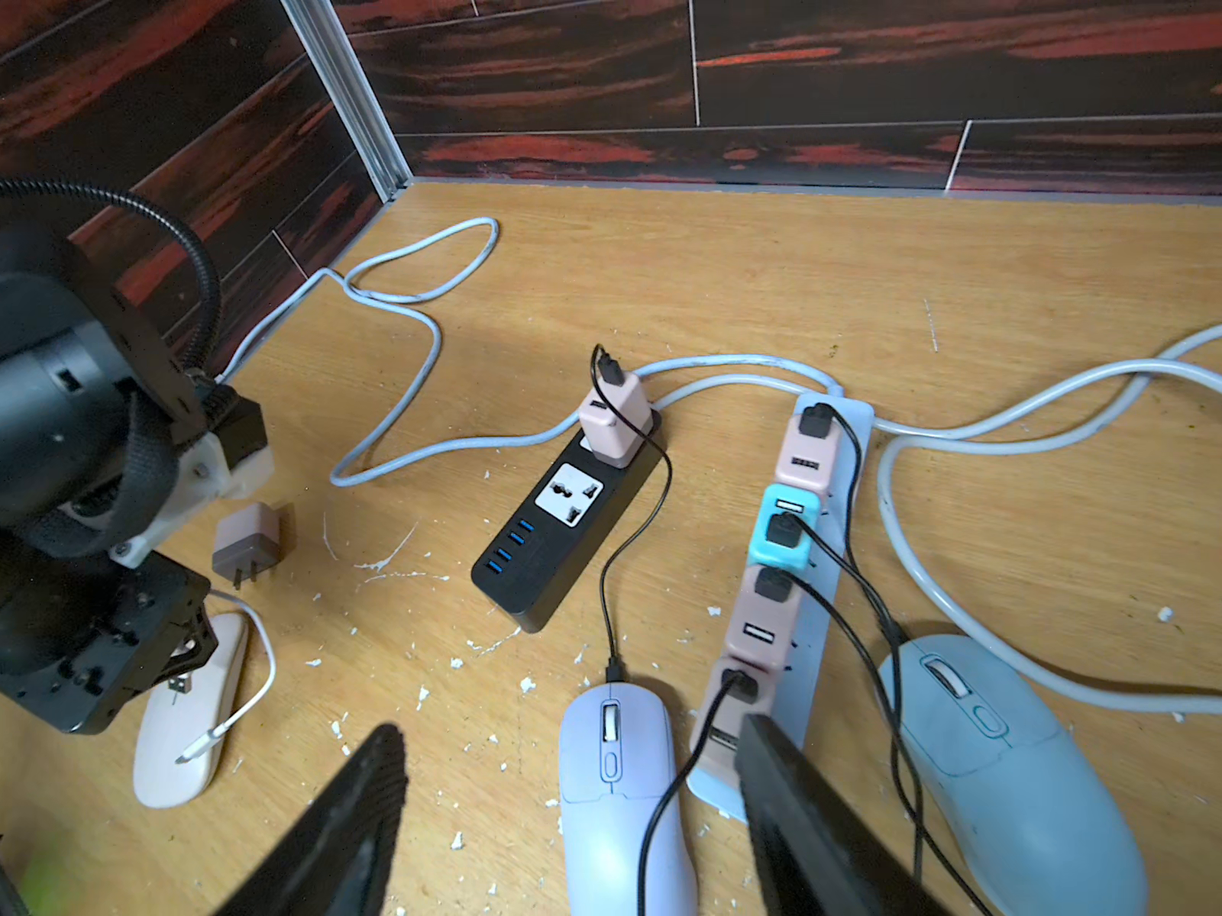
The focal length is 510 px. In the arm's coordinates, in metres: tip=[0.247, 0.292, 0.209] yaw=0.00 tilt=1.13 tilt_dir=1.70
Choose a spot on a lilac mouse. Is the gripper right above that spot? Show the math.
Lilac mouse: at (618, 778)
Spot straight below the gripper: (670, 823)
Offset right in the image: about -0.021 m
Offset up in the image: about 0.017 m
Image right, in the arm's axes = (cos(yaw), sin(yaw)) = (cos(0.00), sin(0.00)) = (1.000, 0.000)
Image up, in the arm's axes = (-sin(yaw), cos(yaw)) = (0.000, 1.000)
Move = offset right * image right + offset up * image up = -0.021 * (1.000, 0.000) + 0.017 * (0.000, 1.000) = (-0.021, 0.017) m
New position = tip + move = (0.247, 0.292) + (-0.021, 0.017) = (0.226, 0.309) m
Length of the move = sqrt((-0.021)^2 + 0.017^2) = 0.027 m
Lined up (within 0.02 m)? 0.027 >= 0.02, so no
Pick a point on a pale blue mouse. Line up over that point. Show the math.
Pale blue mouse: at (1006, 761)
Spot straight below the gripper: (670, 823)
Offset right in the image: about 0.135 m
Offset up in the image: about 0.019 m
Image right, in the arm's axes = (cos(yaw), sin(yaw)) = (cos(0.00), sin(0.00)) = (1.000, 0.000)
Image up, in the arm's axes = (-sin(yaw), cos(yaw)) = (0.000, 1.000)
Move = offset right * image right + offset up * image up = 0.135 * (1.000, 0.000) + 0.019 * (0.000, 1.000) = (0.135, 0.019) m
New position = tip + move = (0.247, 0.292) + (0.135, 0.019) = (0.382, 0.311) m
Length of the move = sqrt(0.135^2 + 0.019^2) = 0.136 m
Lined up before the move (within 0.02 m)? 0.136 >= 0.02, so no
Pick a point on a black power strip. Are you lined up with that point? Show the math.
Black power strip: at (531, 572)
Spot straight below the gripper: (670, 823)
Offset right in the image: about -0.068 m
Offset up in the image: about 0.118 m
Image right, in the arm's axes = (cos(yaw), sin(yaw)) = (cos(0.00), sin(0.00)) = (1.000, 0.000)
Image up, in the arm's axes = (-sin(yaw), cos(yaw)) = (0.000, 1.000)
Move = offset right * image right + offset up * image up = -0.068 * (1.000, 0.000) + 0.118 * (0.000, 1.000) = (-0.068, 0.118) m
New position = tip + move = (0.247, 0.292) + (-0.068, 0.118) = (0.179, 0.410) m
Length of the move = sqrt((-0.068)^2 + 0.118^2) = 0.136 m
Lined up (within 0.02 m)? 0.136 >= 0.02, so no
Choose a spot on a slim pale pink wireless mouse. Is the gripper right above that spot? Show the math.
Slim pale pink wireless mouse: at (172, 738)
Spot straight below the gripper: (670, 823)
Offset right in the image: about -0.304 m
Offset up in the image: about 0.044 m
Image right, in the arm's axes = (cos(yaw), sin(yaw)) = (cos(0.00), sin(0.00)) = (1.000, 0.000)
Image up, in the arm's axes = (-sin(yaw), cos(yaw)) = (0.000, 1.000)
Move = offset right * image right + offset up * image up = -0.304 * (1.000, 0.000) + 0.044 * (0.000, 1.000) = (-0.304, 0.044) m
New position = tip + move = (0.247, 0.292) + (-0.304, 0.044) = (-0.057, 0.336) m
Length of the move = sqrt((-0.304)^2 + 0.044^2) = 0.307 m
Lined up (within 0.02 m)? 0.307 >= 0.02, so no
